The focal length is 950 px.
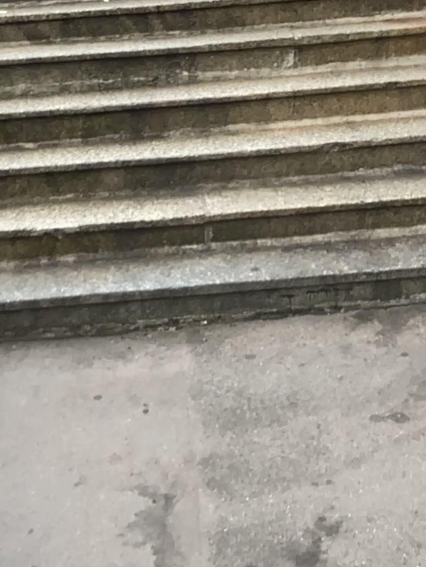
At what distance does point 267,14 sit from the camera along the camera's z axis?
486 centimetres

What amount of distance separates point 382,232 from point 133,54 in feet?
5.42

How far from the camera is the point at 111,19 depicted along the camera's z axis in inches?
193

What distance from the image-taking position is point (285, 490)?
258 centimetres

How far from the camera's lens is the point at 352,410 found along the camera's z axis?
2952mm

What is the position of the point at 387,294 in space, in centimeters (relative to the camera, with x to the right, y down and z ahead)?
(68, 4, 371)

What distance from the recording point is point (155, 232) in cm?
396

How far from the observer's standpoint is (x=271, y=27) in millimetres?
4734

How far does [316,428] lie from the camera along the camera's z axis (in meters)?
2.87

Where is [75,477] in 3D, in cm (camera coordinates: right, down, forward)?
(-39, 55, 270)

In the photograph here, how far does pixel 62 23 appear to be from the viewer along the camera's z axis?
491 cm

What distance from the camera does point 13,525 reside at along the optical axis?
2.49 m

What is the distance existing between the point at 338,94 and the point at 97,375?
190cm

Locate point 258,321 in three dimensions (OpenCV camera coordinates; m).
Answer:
(0.17, 0.14, 3.63)

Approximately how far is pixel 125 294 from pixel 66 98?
1.20 metres
